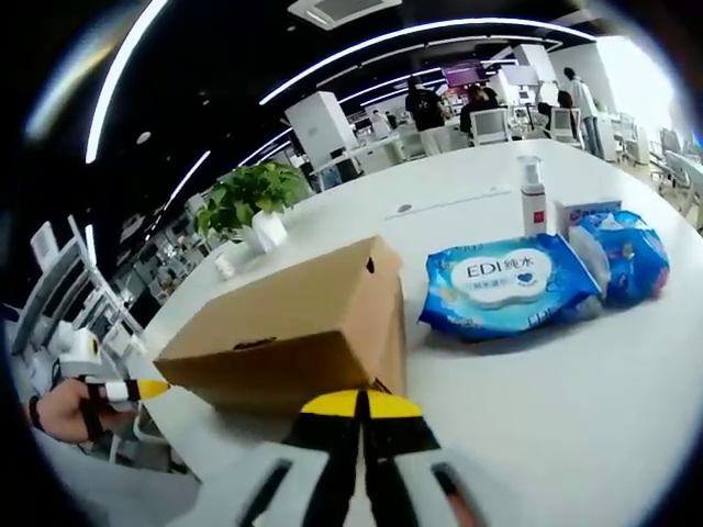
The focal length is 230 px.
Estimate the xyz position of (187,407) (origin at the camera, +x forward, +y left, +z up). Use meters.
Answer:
(0.271, 0.302, -0.217)

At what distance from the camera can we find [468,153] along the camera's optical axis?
0.738 m

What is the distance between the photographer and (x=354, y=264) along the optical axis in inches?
6.51

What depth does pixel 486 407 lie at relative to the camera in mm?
142

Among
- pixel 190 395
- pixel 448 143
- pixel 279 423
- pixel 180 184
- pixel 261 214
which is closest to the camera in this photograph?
pixel 279 423

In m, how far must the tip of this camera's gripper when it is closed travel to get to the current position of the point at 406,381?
0.079

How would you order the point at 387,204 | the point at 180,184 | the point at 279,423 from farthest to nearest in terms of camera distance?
the point at 180,184, the point at 387,204, the point at 279,423

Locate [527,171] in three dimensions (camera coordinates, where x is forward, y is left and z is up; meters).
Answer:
(0.187, -0.184, 0.123)

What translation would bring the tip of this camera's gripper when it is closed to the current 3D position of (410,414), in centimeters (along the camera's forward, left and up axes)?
(-4.4, -0.9, 0.1)

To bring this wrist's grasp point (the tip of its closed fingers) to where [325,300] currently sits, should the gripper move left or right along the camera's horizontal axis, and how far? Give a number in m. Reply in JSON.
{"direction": "left", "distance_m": 0.032}

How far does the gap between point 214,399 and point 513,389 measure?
0.984 feet

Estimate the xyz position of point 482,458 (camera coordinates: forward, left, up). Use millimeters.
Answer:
(112, -86, -125)

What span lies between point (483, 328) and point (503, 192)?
364 mm

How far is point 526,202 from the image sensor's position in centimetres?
20.6

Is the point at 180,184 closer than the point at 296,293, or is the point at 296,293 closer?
the point at 296,293

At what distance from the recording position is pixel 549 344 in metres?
0.150

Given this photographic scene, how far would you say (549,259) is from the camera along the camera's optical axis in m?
0.179

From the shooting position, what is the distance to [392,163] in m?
2.856

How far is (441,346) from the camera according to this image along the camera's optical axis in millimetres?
208

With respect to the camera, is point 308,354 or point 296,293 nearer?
point 308,354

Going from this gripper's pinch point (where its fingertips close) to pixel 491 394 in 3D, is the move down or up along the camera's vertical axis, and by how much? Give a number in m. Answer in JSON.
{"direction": "down", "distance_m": 0.035}

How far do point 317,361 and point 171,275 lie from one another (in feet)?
20.571

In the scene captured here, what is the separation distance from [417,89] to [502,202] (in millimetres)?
2560

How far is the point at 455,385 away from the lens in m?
0.170

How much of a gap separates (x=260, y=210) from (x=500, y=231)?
0.627m

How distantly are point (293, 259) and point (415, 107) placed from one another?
2.563 metres

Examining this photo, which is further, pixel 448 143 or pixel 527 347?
pixel 448 143
